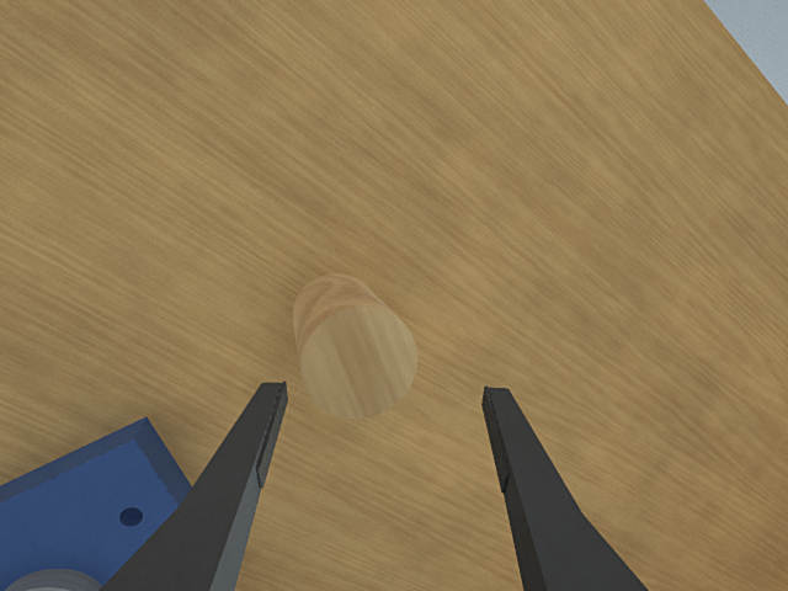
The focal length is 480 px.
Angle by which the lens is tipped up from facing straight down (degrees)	19 deg
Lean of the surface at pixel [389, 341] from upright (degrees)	90 deg
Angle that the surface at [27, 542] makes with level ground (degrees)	0 deg
